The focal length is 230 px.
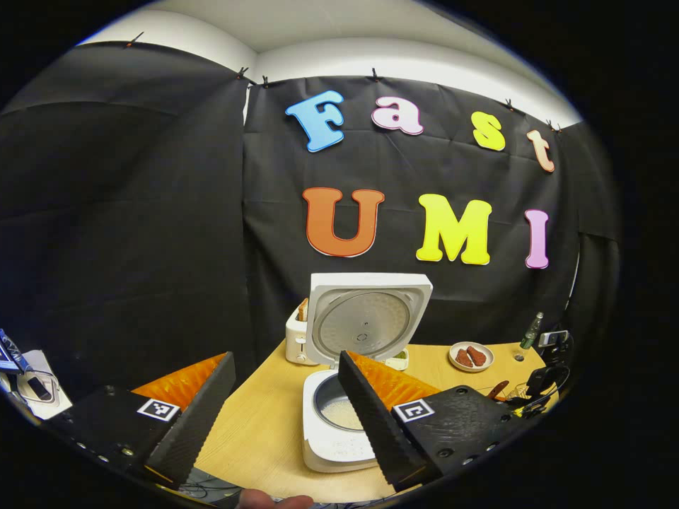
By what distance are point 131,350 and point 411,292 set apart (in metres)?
0.75

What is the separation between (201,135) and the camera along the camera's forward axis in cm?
56.0

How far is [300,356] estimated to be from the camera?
0.59 meters

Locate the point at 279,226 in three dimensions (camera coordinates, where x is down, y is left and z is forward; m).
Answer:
(-0.124, 0.229, 0.845)

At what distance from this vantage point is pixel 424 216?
81.1 centimetres

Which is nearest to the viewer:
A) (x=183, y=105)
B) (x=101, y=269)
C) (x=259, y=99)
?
(x=101, y=269)

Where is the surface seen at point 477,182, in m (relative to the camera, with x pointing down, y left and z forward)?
(-0.326, -0.580, 0.756)

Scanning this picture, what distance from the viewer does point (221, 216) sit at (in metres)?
0.70

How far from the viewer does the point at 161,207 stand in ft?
1.58

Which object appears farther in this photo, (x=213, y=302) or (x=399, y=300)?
(x=213, y=302)

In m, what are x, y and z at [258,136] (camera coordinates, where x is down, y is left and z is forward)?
(-0.568, 0.314, 0.784)

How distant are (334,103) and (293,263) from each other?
79.2cm

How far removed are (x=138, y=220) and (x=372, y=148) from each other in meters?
0.85

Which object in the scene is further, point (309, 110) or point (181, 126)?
point (309, 110)

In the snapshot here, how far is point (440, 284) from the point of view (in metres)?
0.82

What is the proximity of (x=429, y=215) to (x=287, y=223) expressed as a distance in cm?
54.9

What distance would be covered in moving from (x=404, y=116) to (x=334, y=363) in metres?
0.99

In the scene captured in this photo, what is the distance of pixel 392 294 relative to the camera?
37.1cm

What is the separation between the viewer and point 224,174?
0.69 m

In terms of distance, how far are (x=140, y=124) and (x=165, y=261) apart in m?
0.49

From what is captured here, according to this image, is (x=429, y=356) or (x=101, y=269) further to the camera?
(x=429, y=356)

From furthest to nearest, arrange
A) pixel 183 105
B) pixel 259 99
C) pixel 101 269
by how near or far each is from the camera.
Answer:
pixel 259 99 → pixel 183 105 → pixel 101 269

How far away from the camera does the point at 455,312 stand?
81.5cm
